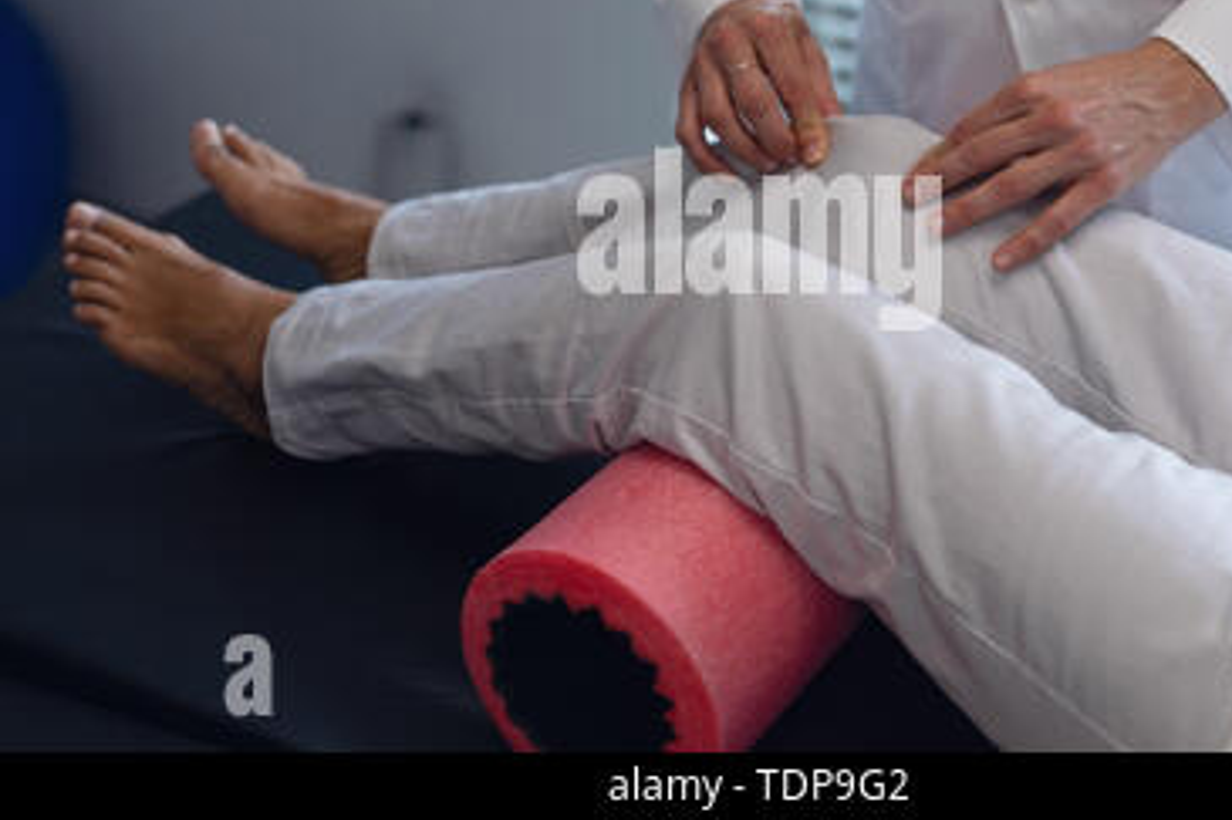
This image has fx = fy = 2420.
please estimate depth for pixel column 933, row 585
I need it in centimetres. The depth is 147.5 cm.
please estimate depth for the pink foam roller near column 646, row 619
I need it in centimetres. The depth is 147.7 cm.
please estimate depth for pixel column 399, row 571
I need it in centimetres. The depth is 173.7 cm.
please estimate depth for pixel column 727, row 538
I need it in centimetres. The depth is 153.2 cm.
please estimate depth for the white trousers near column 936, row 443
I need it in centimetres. The depth is 149.2 cm.
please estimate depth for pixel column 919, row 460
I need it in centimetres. The depth is 148.6 cm.
